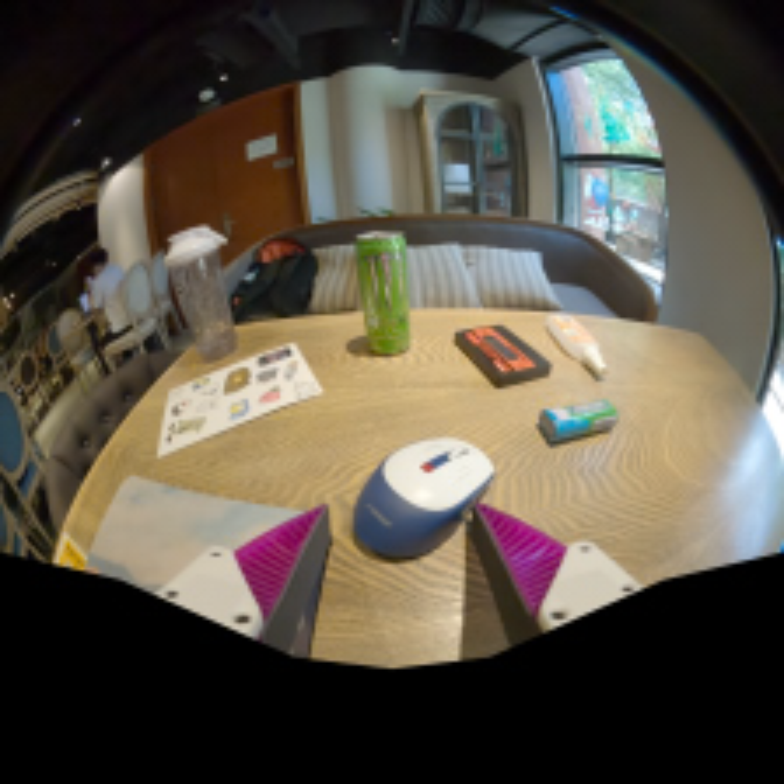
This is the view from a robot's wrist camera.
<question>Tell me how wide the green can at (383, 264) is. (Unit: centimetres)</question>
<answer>5.3</answer>
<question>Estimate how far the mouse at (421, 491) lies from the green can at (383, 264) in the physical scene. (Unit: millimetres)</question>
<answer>247</answer>
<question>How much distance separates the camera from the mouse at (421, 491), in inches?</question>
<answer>7.2</answer>
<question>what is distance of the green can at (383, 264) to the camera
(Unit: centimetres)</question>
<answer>32.1</answer>
